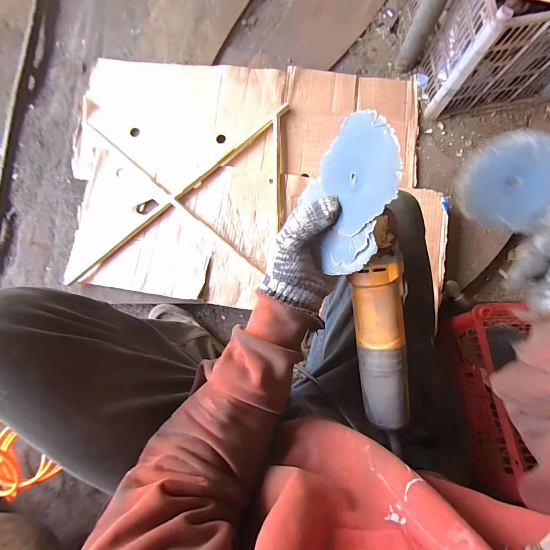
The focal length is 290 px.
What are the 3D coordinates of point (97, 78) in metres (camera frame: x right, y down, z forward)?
(-0.442, -0.491, 0.722)

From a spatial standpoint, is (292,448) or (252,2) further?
(252,2)

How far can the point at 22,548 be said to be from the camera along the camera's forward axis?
1.403 feet

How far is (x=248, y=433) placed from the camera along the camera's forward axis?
0.30 metres

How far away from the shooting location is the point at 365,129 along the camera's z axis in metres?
0.24

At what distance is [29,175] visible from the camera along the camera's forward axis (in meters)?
0.73

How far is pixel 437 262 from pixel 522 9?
1.757 ft

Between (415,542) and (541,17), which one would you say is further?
(541,17)

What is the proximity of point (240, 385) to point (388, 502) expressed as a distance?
172 millimetres

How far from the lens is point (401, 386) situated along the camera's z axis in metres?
0.35

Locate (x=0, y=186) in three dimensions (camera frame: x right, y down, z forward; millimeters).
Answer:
(-687, -223, 727)

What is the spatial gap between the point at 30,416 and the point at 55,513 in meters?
0.61

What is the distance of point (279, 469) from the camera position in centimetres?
29.6

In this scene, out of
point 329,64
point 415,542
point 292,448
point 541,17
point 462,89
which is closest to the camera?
point 415,542

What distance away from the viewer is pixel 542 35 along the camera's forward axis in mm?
517

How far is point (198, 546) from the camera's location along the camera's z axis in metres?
0.22

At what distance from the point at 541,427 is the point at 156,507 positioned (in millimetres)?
393

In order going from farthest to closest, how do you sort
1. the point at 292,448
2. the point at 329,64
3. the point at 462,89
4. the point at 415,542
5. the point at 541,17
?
the point at 329,64
the point at 462,89
the point at 541,17
the point at 292,448
the point at 415,542

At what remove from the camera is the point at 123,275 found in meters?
0.66

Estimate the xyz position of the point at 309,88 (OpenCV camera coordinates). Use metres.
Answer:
(0.085, -0.457, 0.710)

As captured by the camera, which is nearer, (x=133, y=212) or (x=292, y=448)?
(x=292, y=448)

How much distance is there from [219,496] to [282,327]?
166 mm

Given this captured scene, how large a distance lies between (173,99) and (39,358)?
698 millimetres
